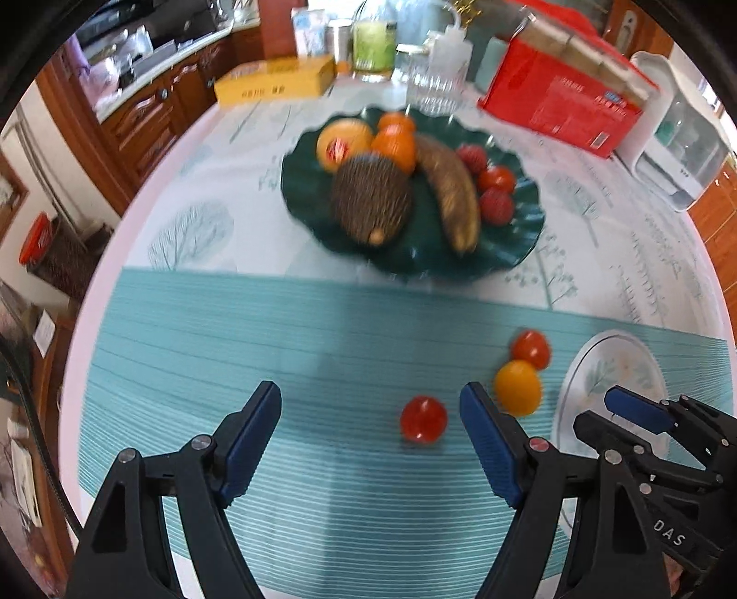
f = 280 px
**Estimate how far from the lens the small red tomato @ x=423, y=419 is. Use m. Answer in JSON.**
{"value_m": 0.146}

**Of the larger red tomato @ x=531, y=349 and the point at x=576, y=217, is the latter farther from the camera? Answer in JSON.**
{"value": true}

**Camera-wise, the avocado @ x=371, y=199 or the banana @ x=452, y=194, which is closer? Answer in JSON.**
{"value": "avocado"}

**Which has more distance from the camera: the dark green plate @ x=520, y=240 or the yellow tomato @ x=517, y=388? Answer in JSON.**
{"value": "dark green plate"}

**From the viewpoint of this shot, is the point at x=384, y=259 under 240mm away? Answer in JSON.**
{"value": true}

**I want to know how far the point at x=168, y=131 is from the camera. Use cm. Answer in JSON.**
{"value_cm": 89.6}

